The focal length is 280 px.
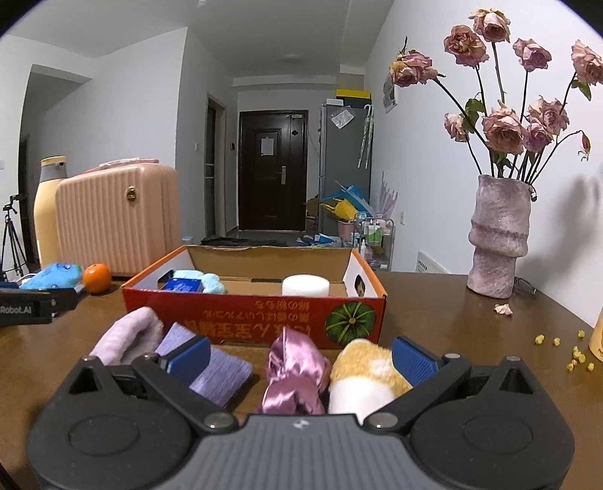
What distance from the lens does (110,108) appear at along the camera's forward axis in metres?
2.196

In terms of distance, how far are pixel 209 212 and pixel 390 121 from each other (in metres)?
2.712

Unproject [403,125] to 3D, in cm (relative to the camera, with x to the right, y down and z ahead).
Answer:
(71.6, -103.7, 169.9)

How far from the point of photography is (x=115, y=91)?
213.0 cm

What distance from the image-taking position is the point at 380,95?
226.2cm

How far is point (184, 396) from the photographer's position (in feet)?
0.209

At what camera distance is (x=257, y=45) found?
2.650 metres

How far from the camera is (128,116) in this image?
2244mm

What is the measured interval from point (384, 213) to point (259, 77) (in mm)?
3407

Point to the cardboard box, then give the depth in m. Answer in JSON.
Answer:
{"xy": [264, 324], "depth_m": 0.316}

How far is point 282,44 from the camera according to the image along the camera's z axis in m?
2.651

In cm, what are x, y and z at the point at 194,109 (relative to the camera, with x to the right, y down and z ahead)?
(-123.4, -186.3, 264.8)

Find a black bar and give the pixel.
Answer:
[26,310]

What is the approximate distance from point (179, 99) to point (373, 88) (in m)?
2.051

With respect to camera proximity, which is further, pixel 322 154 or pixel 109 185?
pixel 322 154

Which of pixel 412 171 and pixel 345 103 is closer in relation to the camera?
pixel 412 171

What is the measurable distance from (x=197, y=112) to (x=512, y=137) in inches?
133.08

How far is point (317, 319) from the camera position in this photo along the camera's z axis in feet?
1.028

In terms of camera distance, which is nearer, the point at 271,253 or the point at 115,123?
the point at 271,253
